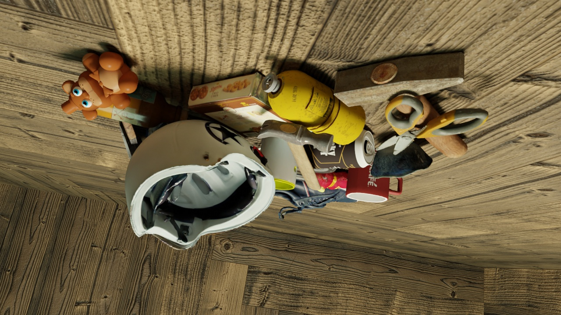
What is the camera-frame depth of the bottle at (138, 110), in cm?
69.5
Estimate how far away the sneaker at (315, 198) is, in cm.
112.9
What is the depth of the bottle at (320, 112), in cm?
57.8
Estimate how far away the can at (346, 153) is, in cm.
75.1
